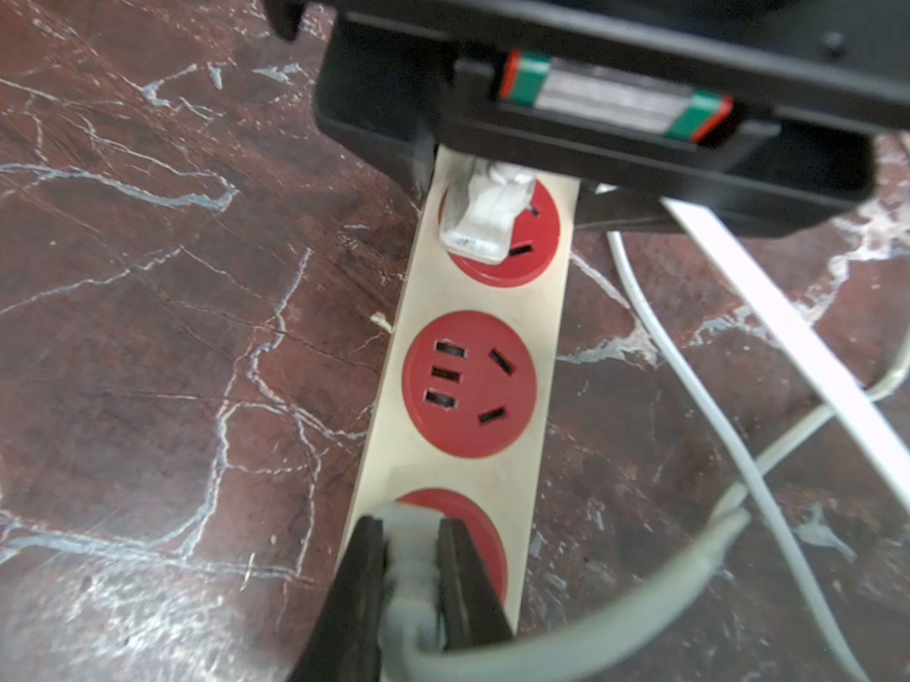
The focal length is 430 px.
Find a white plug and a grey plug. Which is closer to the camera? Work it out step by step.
White plug: at (483, 217), depth ≈ 11.0 cm
Grey plug: at (407, 579), depth ≈ 8.3 cm
Depths: 8.3 < 11.0
Closer to the camera: grey plug
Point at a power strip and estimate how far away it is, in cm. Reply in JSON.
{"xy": [535, 315], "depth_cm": 12.3}
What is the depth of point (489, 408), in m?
0.114
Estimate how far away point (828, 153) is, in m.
0.069
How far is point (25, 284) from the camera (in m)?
0.131
